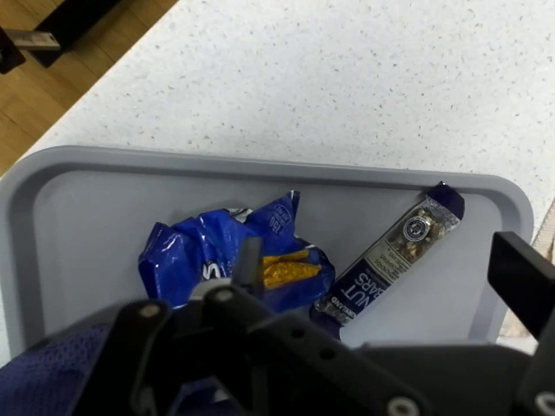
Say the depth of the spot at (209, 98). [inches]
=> Maybe 11.7 in.
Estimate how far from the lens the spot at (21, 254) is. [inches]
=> Its depth is about 12.4 in.
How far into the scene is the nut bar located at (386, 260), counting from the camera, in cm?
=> That's 33.4 cm.
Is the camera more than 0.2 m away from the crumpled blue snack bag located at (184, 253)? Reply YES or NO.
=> YES
